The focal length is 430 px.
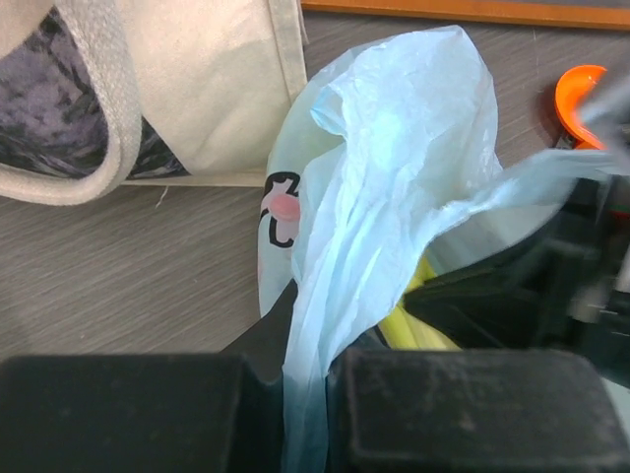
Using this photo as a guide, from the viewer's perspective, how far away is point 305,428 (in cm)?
8.3

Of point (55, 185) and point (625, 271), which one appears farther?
point (55, 185)

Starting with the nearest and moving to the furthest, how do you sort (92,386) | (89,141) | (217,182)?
1. (92,386)
2. (89,141)
3. (217,182)

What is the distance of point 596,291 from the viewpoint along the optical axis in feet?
0.522

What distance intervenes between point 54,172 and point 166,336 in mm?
156

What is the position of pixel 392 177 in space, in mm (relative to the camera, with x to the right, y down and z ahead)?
(25, -19, 139)

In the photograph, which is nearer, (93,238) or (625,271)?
(625,271)

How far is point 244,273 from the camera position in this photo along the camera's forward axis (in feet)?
1.147

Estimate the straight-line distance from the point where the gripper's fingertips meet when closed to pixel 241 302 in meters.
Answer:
0.204

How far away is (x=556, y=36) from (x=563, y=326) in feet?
1.395

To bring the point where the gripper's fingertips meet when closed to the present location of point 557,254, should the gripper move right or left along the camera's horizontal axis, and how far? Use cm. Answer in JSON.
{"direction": "right", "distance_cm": 9.8}

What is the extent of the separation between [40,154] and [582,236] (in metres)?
0.232

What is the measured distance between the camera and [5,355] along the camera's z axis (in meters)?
0.310

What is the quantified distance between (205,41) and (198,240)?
7.43 inches

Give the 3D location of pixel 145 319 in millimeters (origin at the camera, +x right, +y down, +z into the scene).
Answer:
(-132, 65, 330)

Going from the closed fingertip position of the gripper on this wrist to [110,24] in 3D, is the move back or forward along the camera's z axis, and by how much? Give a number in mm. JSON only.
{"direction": "back", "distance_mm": 22}

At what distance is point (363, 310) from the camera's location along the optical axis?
0.105m

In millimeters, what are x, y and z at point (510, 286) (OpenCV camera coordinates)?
(89, 23, 193)

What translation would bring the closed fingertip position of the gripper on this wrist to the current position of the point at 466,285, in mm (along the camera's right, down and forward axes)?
(82, 7, 72)

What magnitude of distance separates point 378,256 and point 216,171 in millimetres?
213

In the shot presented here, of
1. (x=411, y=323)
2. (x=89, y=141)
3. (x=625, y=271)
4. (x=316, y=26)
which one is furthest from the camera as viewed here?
(x=316, y=26)

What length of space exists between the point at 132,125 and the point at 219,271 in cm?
19.6

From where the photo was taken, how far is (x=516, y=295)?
0.632ft

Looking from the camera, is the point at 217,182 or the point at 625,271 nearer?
the point at 625,271

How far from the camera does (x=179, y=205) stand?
14.23 inches

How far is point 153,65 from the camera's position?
0.186m

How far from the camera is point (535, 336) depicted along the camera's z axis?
0.188 metres
